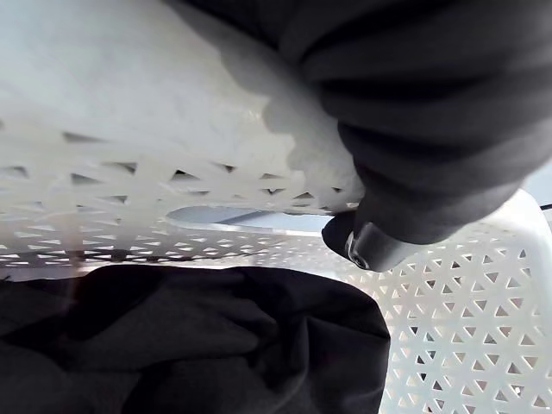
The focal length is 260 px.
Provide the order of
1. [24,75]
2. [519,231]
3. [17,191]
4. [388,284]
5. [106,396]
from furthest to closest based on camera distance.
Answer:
[388,284] > [519,231] > [106,396] > [17,191] > [24,75]

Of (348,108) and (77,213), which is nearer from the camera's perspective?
(348,108)

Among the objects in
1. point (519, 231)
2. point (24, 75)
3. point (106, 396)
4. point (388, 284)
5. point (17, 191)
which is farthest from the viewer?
point (388, 284)

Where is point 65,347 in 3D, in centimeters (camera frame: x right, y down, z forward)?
(-7.7, 4.7, 9.1)

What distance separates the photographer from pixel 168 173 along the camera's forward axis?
0.062m

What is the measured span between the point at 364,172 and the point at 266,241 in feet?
0.262

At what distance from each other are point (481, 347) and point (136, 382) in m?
0.176

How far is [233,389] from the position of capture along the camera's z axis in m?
0.100

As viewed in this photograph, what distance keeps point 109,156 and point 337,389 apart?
136 millimetres

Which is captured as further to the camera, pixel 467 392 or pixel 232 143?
pixel 467 392

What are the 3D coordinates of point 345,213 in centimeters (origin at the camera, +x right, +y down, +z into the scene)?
(2.3, -0.1, 9.8)

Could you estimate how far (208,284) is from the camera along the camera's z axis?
4.83 inches

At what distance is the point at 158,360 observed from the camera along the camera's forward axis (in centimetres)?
9.9

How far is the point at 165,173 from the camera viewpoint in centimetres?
6.1

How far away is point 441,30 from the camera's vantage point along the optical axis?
0.036 meters

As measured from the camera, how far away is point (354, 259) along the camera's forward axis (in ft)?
0.308

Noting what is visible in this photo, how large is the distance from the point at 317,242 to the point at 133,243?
0.308 ft

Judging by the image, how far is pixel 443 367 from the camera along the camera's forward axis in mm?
160

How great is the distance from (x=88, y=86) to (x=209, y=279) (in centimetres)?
9.9

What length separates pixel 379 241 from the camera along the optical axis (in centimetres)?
7.9

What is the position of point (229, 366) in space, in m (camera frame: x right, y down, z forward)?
(-0.022, 0.061, 0.105)

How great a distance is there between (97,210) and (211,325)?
0.063m

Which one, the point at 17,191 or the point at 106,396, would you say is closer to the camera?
the point at 17,191
